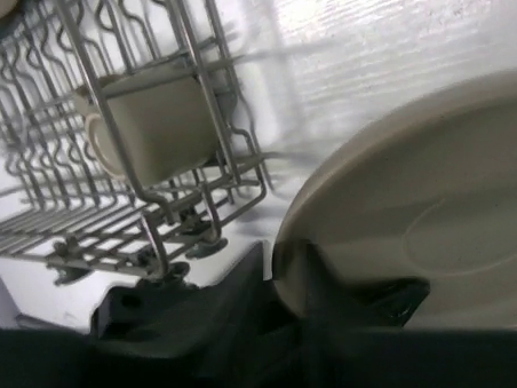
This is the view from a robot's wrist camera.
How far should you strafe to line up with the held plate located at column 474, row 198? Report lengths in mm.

63 mm right.

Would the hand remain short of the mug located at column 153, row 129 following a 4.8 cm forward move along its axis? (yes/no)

yes

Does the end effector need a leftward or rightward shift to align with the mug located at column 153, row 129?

Left, as far as I can tell.

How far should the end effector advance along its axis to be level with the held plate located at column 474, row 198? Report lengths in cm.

Something like 1.4 cm.

